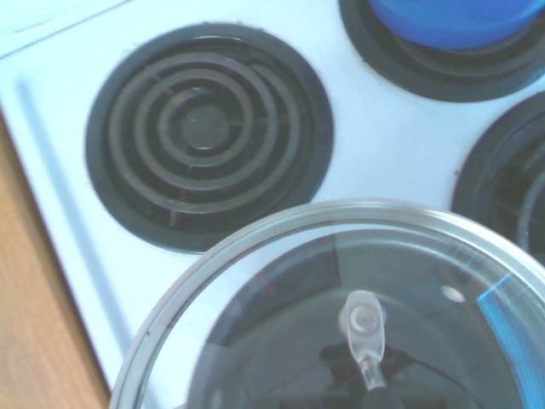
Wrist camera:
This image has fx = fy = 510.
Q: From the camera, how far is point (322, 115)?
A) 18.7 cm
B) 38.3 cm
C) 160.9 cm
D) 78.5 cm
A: B
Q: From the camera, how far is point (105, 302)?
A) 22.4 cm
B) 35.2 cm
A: B
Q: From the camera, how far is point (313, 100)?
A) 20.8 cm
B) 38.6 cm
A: B
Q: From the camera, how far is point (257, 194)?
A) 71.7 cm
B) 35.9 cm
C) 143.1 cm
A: B
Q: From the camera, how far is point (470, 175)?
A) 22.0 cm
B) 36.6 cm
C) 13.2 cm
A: B
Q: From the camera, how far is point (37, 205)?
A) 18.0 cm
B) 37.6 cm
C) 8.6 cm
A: B
